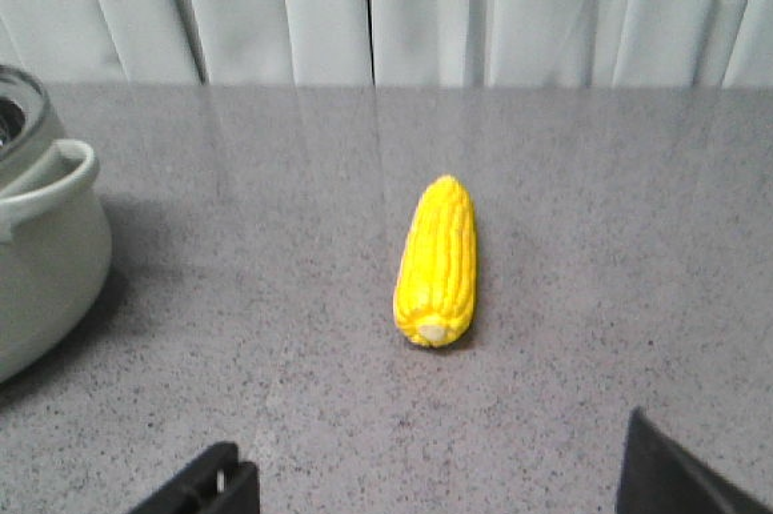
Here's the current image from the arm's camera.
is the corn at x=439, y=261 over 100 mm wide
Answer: no
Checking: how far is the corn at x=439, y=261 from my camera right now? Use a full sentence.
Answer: Looking through the camera, the corn at x=439, y=261 is about 0.419 m away.
